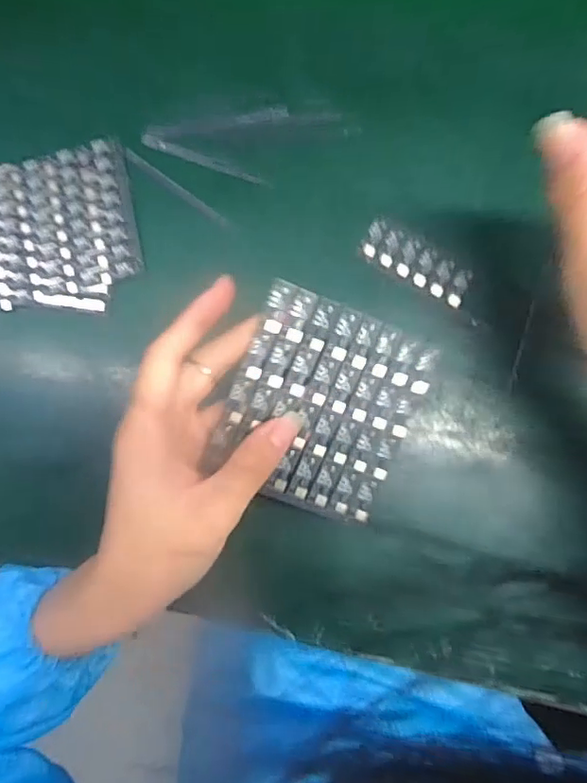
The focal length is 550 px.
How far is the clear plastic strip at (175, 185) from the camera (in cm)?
37.0
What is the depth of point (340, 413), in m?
0.290
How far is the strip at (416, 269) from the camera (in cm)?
34.3
